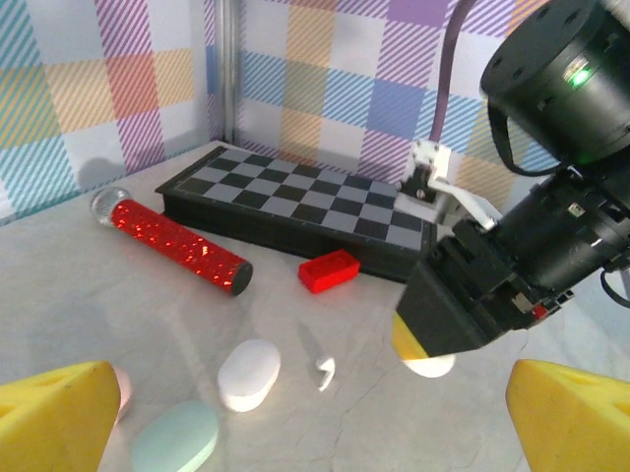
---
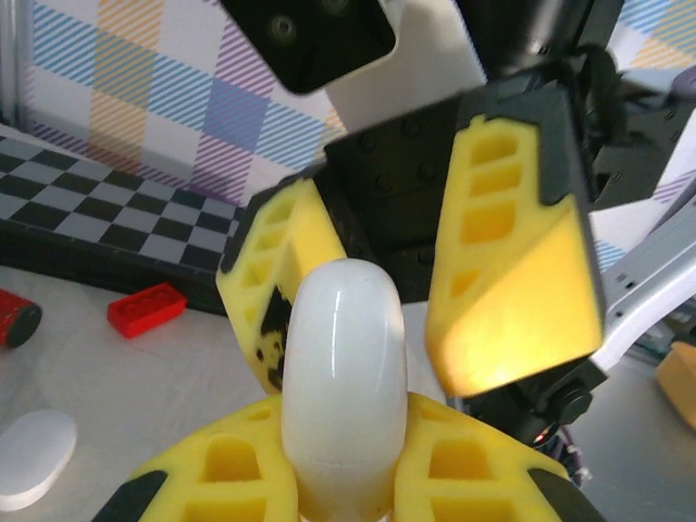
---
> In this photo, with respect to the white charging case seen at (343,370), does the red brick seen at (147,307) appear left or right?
left
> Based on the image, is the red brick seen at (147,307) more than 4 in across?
nope
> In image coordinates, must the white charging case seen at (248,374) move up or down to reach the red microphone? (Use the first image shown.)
up
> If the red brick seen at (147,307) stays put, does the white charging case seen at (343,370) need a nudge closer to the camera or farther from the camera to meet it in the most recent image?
farther
